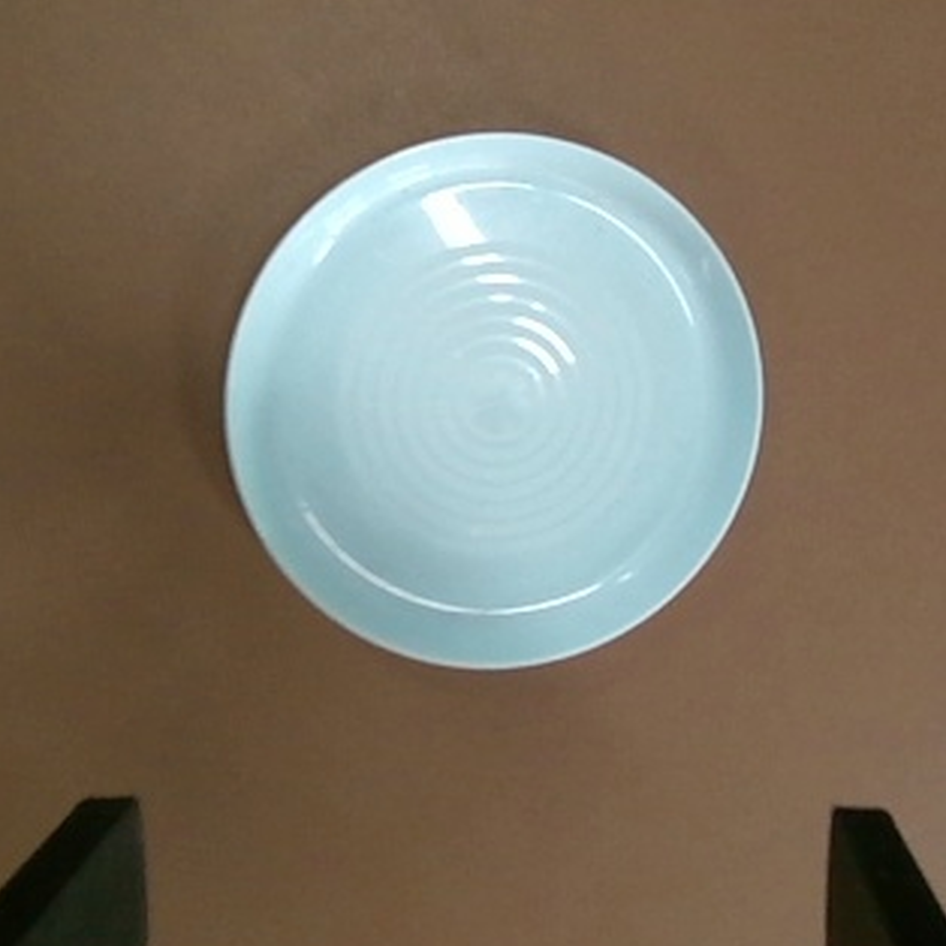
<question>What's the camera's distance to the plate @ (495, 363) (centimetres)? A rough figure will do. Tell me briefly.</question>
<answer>The plate @ (495, 363) is at a depth of 41 centimetres.</answer>
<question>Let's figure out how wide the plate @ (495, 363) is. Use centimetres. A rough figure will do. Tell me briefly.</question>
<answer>The plate @ (495, 363) is roughly 18 centimetres across.</answer>
